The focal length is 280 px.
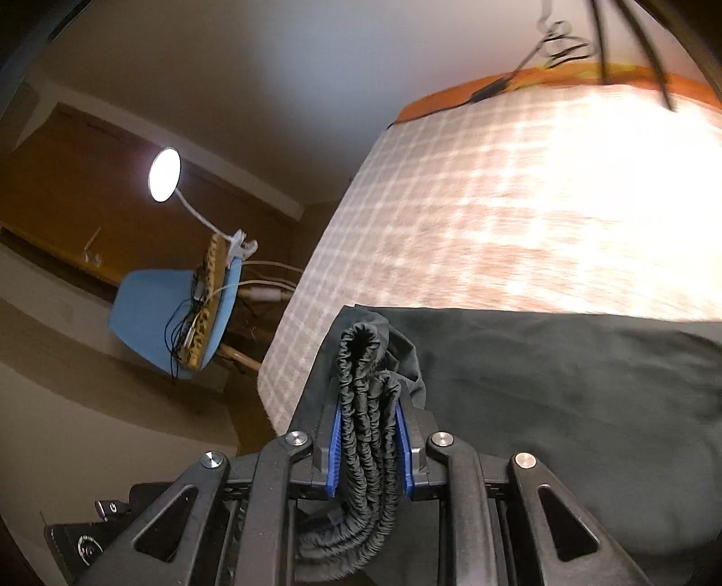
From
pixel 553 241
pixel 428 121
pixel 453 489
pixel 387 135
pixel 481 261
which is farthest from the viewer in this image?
pixel 387 135

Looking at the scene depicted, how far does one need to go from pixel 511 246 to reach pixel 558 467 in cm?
16.1

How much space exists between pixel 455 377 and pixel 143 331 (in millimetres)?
988

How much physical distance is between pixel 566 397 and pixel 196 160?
1.612 m

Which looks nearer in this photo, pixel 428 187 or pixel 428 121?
pixel 428 187

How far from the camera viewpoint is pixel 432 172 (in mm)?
290

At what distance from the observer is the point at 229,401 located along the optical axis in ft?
5.139

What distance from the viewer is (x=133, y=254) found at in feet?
3.456

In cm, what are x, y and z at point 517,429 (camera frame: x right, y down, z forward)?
(9.1, 6.9, 13.6)

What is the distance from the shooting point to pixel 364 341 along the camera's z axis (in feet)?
0.375

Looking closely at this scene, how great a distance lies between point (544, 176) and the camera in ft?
0.604

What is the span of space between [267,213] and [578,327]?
159.1cm

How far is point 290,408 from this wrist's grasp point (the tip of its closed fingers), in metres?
0.248

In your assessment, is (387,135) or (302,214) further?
(302,214)

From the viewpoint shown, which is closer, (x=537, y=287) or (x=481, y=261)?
(x=537, y=287)

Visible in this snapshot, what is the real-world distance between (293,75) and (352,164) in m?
0.379

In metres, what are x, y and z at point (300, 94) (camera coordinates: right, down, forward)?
(-0.155, -0.543, 0.536)

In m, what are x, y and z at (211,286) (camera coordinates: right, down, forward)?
(-0.361, -0.060, 0.602)

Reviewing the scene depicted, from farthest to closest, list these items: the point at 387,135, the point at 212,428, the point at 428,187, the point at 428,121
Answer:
the point at 212,428
the point at 387,135
the point at 428,121
the point at 428,187

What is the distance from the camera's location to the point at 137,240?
3.463 ft

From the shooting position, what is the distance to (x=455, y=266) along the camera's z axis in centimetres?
22.9

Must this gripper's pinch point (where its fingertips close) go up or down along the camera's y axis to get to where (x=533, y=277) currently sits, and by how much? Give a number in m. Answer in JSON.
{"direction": "up", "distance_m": 0.060}

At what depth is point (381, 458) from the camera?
99 millimetres

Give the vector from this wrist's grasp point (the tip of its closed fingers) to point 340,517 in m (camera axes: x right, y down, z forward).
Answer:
(-0.010, 0.051, -0.034)

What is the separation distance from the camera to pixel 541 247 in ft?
0.567

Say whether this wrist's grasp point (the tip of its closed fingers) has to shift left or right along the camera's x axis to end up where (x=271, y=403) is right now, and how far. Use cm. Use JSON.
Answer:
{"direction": "left", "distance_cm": 13.7}

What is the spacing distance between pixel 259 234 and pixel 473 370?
4.926 ft
